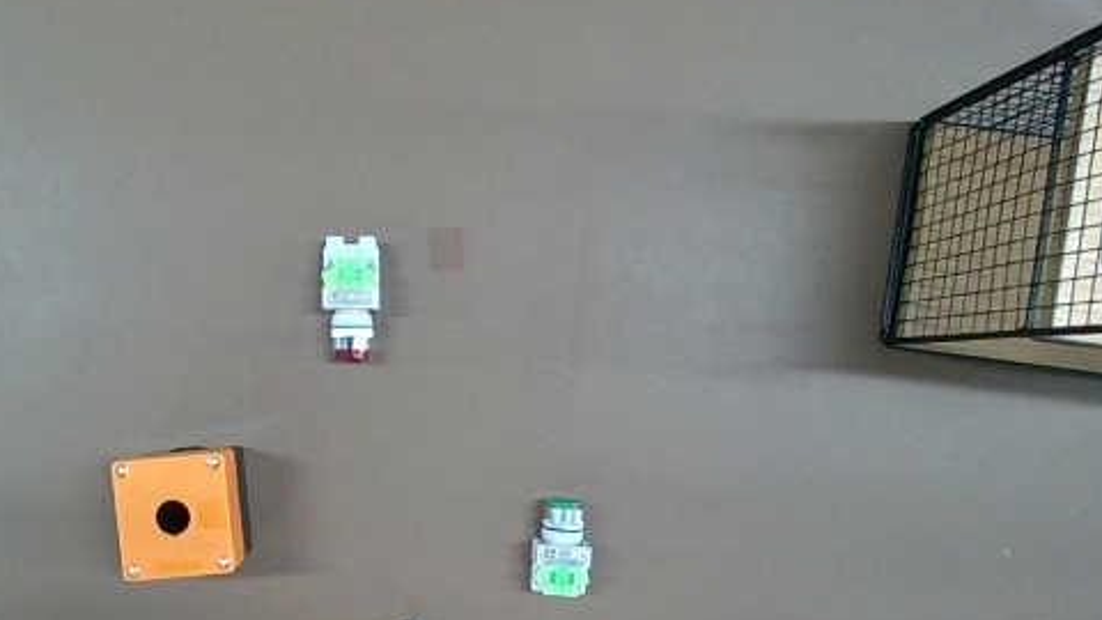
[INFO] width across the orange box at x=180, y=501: 0.08 meters
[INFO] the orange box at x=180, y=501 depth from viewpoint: 0.56 meters
